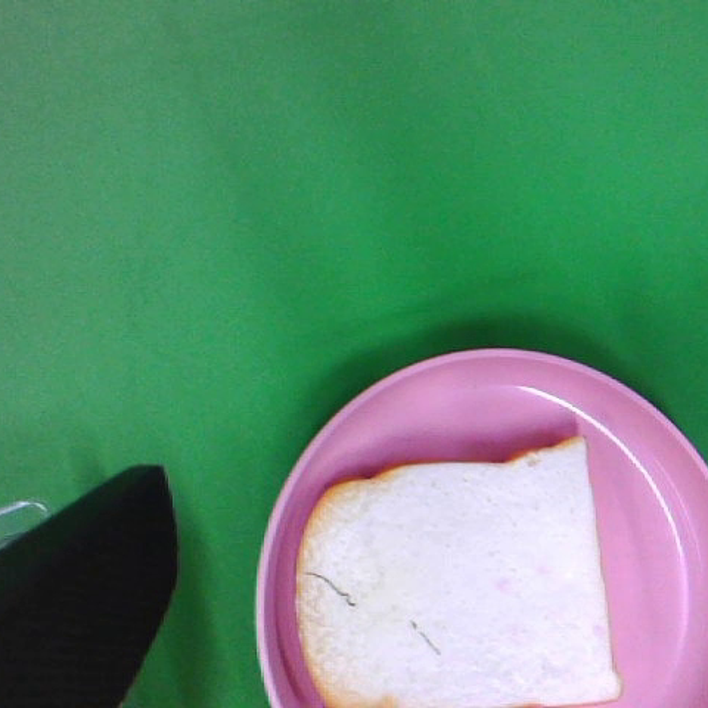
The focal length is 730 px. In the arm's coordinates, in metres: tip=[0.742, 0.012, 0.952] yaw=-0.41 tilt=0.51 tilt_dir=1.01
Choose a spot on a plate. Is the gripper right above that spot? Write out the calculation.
Plate: pixel (484, 404)
Spot straight below the gripper: (398, 456)
Offset right in the picture ≈ 0.039 m
Offset up in the picture ≈ 0.023 m
Picture right, in the arm's axes = (cos(yaw), sin(yaw)) = (cos(-0.41), sin(-0.41)) = (0.917, -0.399)
Picture up, in the arm's axes = (-sin(yaw), cos(yaw)) = (0.399, 0.917)
Move = offset right · picture right + offset up · picture up = 0.039 · (0.917, -0.399) + 0.023 · (0.399, 0.917) = (0.045, 0.006) m
New position = tip + move = (0.742, 0.012) + (0.045, 0.006) = (0.787, 0.018) m
Distance to move = √(0.045² + 0.006²) = 0.045 m
Lined up (within 0.02 m)? 0.045 ≥ 0.02, so no
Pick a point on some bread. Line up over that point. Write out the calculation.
Bread: pixel (450, 590)
Spot straight below the gripper: (398, 456)
Offset right in the picture ≈ 0.023 m
Offset up in the picture ≈ -0.055 m
Picture right, in the arm's axes = (cos(yaw), sin(yaw)) = (cos(-0.41), sin(-0.41)) = (0.917, -0.399)
Picture up, in the arm's axes = (-sin(yaw), cos(yaw)) = (0.399, 0.917)
Move = offset right · picture right + offset up · picture up = 0.023 · (0.917, -0.399) + (-0.055) · (0.399, 0.917) = (-0.001, -0.060) m
New position = tip + move = (0.742, 0.012) + (-0.001, -0.060) = (0.741, -0.048) m
Distance to move = √((-0.001)² + (-0.060)²) = 0.060 m
Lined up already (within 0.02 m)? 0.060 ≥ 0.02, so no
